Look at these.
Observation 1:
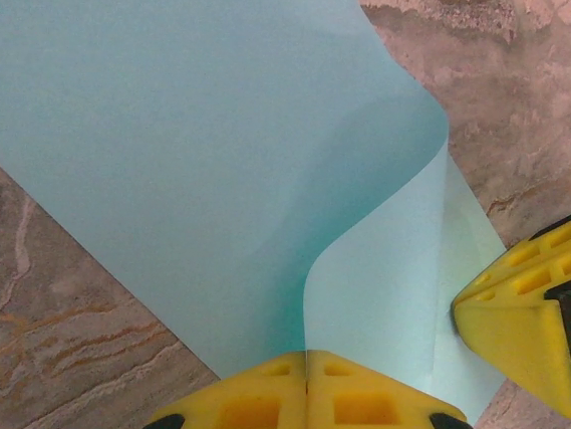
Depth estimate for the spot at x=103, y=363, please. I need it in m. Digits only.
0.089
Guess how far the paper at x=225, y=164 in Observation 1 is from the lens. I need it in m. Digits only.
0.100
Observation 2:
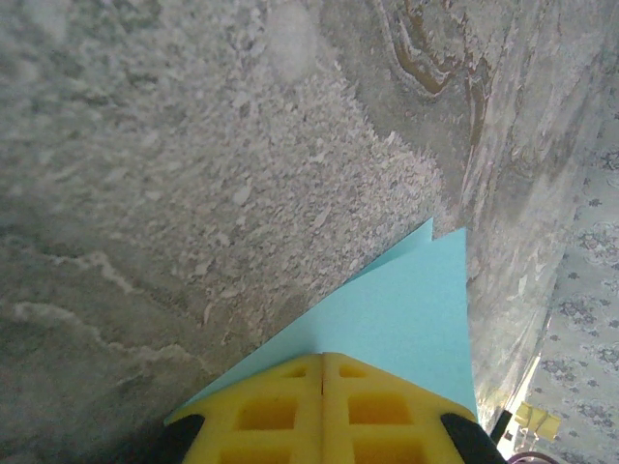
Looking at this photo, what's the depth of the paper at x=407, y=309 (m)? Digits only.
0.118
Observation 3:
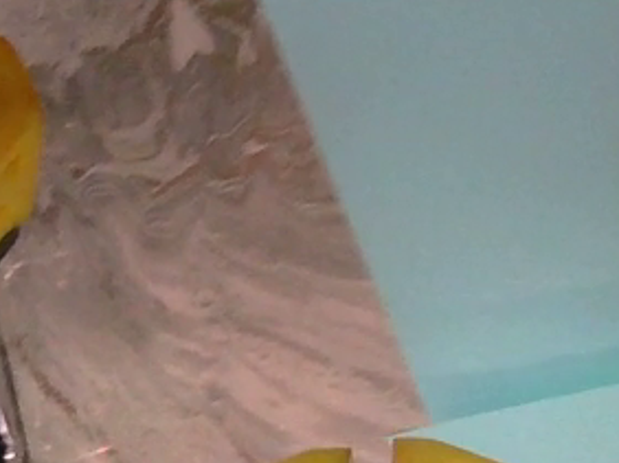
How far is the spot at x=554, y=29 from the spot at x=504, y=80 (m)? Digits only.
0.013
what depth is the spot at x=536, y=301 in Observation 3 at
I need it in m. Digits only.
0.142
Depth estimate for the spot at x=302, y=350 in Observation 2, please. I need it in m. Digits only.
0.088
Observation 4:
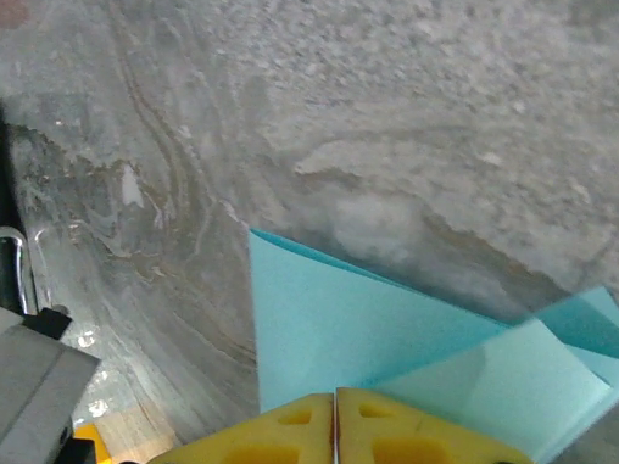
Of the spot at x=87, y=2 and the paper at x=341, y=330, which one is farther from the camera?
spot at x=87, y=2
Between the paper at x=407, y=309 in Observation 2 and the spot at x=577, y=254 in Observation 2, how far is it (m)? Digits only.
0.555
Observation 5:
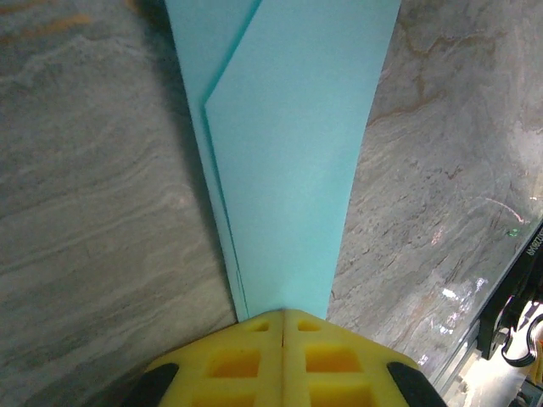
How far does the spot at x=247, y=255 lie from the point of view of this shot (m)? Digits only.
0.076
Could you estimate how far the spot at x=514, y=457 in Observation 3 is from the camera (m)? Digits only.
0.155
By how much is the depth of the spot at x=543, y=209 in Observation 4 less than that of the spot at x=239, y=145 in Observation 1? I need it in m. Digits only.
0.028
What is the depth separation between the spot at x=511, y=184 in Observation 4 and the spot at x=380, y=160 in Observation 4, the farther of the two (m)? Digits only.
0.020
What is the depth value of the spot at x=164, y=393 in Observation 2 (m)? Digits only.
0.062
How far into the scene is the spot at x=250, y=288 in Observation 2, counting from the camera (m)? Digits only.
0.071
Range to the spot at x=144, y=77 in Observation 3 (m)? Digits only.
0.239
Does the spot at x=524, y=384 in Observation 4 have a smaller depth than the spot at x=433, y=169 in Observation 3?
Yes
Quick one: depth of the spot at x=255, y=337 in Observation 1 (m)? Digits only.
0.103
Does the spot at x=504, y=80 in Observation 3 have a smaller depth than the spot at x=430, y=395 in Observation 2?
No
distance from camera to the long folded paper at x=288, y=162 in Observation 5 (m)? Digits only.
0.076
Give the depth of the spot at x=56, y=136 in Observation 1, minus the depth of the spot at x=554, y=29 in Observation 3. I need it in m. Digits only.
-0.040
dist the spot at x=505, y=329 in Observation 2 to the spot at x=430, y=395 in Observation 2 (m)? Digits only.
0.272
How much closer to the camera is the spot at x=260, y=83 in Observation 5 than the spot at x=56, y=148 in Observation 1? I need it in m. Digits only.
0.021
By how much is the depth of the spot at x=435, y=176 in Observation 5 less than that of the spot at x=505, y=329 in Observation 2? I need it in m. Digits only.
0.173
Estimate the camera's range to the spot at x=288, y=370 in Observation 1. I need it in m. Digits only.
0.080
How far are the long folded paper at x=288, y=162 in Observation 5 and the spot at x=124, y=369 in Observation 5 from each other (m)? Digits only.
0.055
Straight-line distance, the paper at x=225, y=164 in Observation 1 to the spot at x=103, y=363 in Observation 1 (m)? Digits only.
0.054
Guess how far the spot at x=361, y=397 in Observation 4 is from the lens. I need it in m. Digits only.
0.085
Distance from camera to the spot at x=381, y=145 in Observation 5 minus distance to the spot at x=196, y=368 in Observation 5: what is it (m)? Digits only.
0.037
